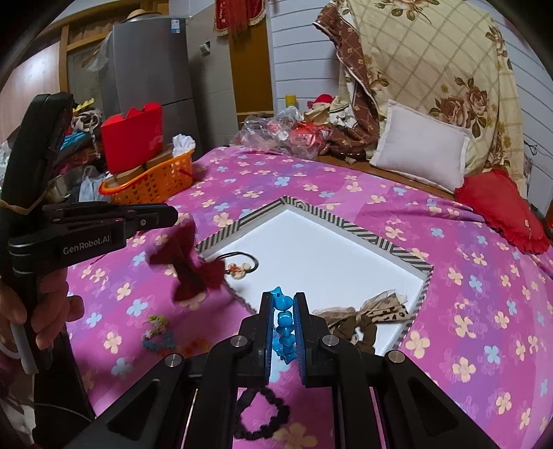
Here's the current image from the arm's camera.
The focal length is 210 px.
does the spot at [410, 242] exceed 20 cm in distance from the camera yes
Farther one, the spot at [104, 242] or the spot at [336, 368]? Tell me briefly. The spot at [104, 242], by depth.
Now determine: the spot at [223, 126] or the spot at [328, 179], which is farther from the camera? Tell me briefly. The spot at [223, 126] is deeper.
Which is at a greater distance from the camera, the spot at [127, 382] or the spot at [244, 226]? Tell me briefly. The spot at [244, 226], I'd say.
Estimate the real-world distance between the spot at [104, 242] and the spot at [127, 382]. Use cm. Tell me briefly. I'd say 24.0 cm.
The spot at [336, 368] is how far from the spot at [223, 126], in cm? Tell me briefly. Estimated: 176.4 cm.
